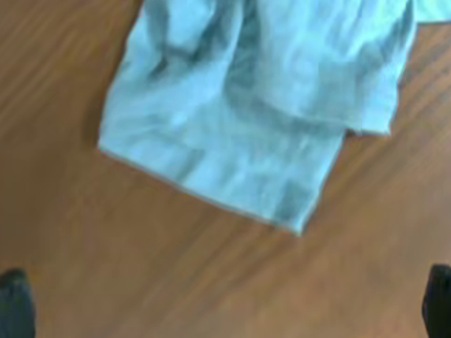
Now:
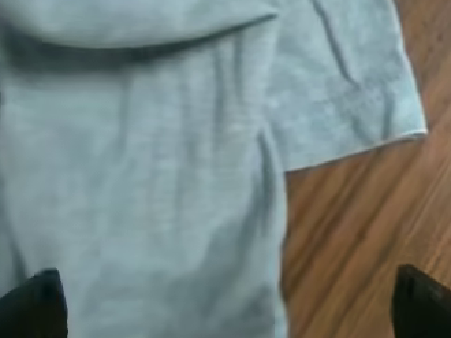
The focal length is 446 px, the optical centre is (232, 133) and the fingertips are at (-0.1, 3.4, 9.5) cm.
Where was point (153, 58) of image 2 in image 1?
out of view
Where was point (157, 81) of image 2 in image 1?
out of view
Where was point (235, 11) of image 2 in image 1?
out of view
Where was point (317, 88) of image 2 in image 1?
out of view
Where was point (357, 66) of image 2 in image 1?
out of view
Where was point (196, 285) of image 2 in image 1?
[348, 68]
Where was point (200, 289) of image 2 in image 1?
[353, 69]
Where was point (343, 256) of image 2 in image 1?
[432, 78]
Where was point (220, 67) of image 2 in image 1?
out of view
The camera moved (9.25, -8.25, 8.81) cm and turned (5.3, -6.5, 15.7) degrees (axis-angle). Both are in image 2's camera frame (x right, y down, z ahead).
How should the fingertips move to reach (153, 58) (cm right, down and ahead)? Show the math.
Match in image 1: out of view, so can't triangulate
Estimated depth ≈ 16.4 cm
Right of the camera = (x − centre x) × depth / focal length = (153 − 232) × 16.4 / 446 = -2.9 cm
Down from the camera = (y − centre y) × depth / focal length = (58 − 133) × 16.4 / 446 = -2.8 cm
From the fingertips = (right, down, depth) − fingertips = (-2.9, -2.8, 16.4) − (-0.1, 3.4, 9.5) = (-2.8, -6.2, 6.9) cm
Between the fingers? no
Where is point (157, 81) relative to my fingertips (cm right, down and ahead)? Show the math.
Match in image 1: out of view, so can't triangulate
Estimated depth ≈ 16.4 cm
Right of the camera = (x − centre x) × depth / focal length = (157 − 232) × 16.4 / 446 = -2.8 cm
Down from the camera = (y − centre y) × depth / focal length = (81 − 133) × 16.4 / 446 = -1.9 cm
From the fingertips = (right, down, depth) − fingertips = (-2.8, -1.9, 16.4) − (-0.1, 3.4, 9.5) = (-2.7, -5.3, 6.9) cm
Between the fingers? no
